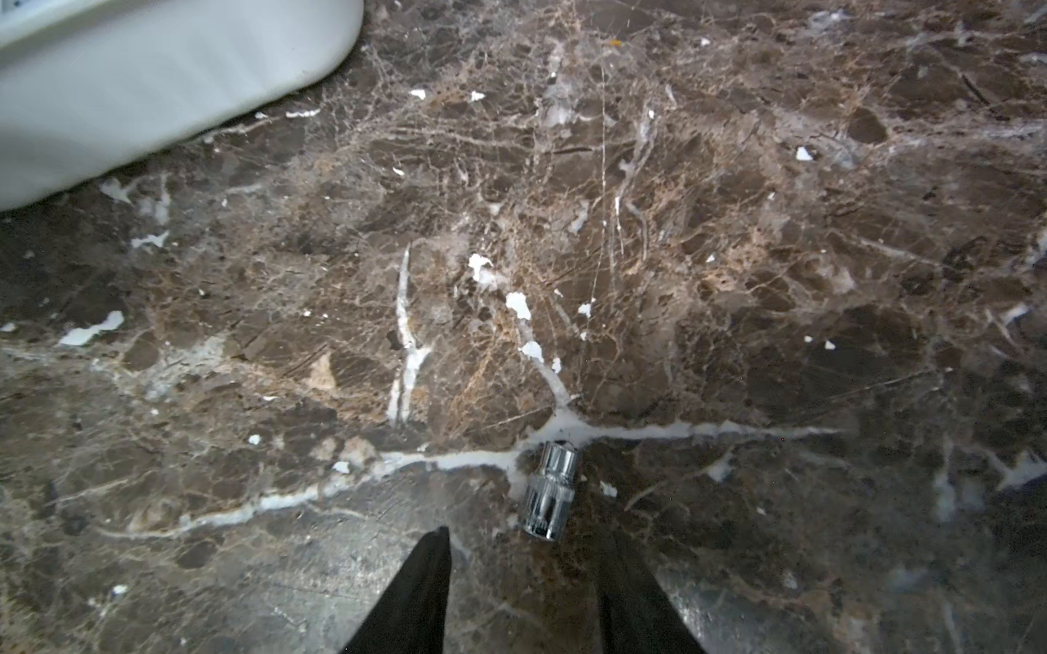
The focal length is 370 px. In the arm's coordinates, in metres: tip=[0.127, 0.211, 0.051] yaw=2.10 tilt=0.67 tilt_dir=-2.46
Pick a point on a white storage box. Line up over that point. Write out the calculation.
White storage box: at (121, 76)
Going straight down, the gripper lands at: (532, 511)
Gap right in the image ≈ -0.155 m
Gap up in the image ≈ 0.147 m
Image right, in the arm's axes = (cos(yaw), sin(yaw)) = (cos(2.10), sin(2.10)) = (-0.505, 0.863)
Image up, in the arm's axes = (-sin(yaw), cos(yaw)) = (-0.863, -0.505)
Move = gap right · image right + gap up · image up = -0.155 · (-0.505, 0.863) + 0.147 · (-0.863, -0.505) = (-0.049, -0.208) m
New position = tip + move = (0.127, 0.211) + (-0.049, -0.208) = (0.078, 0.003) m
Length of the move = √((-0.049)² + (-0.208)²) = 0.214 m
Lined up to begin with (within 0.02 m)? 0.214 ≥ 0.02, so no
